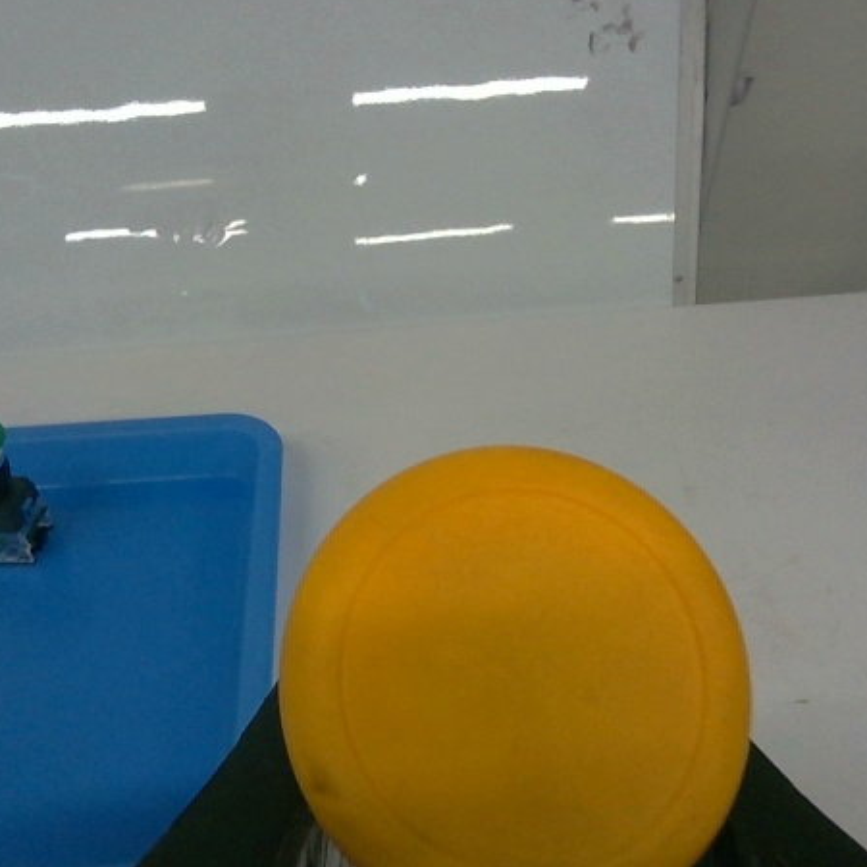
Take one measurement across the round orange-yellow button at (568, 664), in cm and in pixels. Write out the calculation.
Actual size ≈ 4.0 cm
Endpoints: (282, 664), (748, 664)
Size in pixels = 748 - 282 = 466 px
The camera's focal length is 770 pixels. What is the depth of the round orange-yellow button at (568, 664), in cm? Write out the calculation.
Distance from the camera = focal length × actual size / size in pixels = 770 × 4.0 / 466 = 6.6 cm
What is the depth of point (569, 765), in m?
0.062
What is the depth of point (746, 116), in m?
0.600
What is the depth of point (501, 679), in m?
0.064
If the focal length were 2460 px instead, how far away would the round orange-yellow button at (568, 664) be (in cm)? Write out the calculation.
Distance from the camera = focal length × actual size / size in pixels = 2460 × 4.0 / 466 = 21.1 cm
